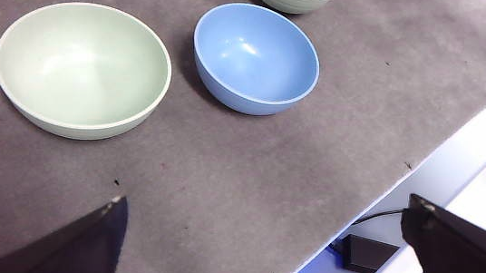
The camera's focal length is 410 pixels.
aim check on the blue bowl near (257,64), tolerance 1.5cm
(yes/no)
No.
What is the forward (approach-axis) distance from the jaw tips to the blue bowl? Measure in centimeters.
36.4cm.
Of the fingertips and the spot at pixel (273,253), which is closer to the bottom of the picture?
The spot at pixel (273,253).
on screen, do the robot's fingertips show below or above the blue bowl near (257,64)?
Below.
